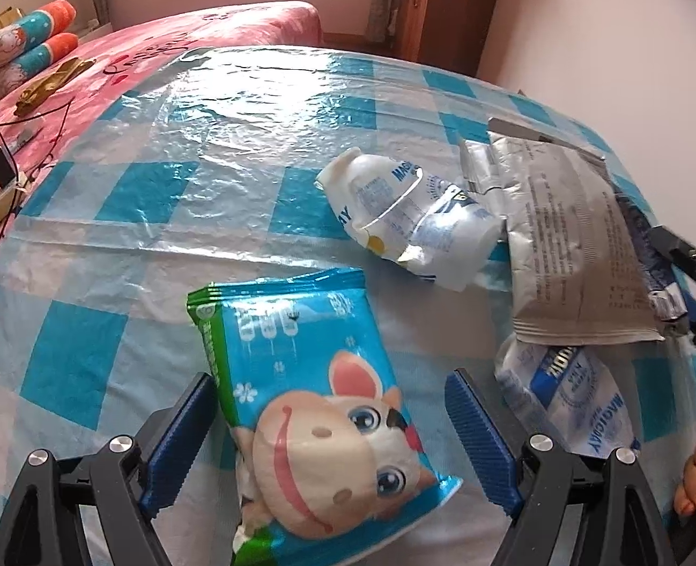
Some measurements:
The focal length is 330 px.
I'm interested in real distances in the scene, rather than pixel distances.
Report the point-to-point distance between the point at (153, 470) and the point at (199, 264).
4.1 in.

Could you estimate how far the point at (556, 274) is from the camera?
5.0 in.

Is it the point at (578, 192) or the point at (109, 185) that's closer to the camera?
The point at (578, 192).

Depth estimate for the point at (199, 264), please.
5.7 in.

